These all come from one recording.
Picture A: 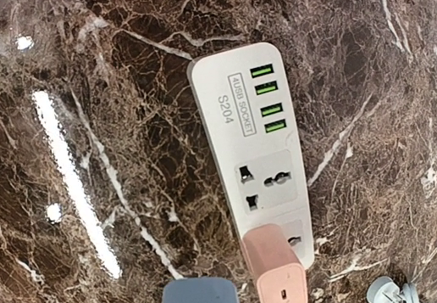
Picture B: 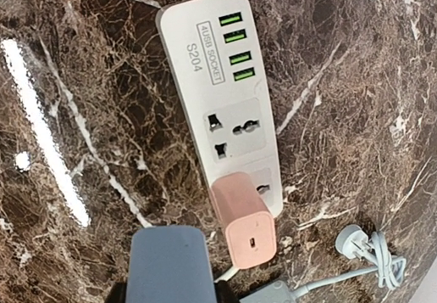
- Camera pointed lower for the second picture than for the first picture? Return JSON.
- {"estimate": "yes"}
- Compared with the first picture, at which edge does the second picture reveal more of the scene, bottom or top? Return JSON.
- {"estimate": "bottom"}
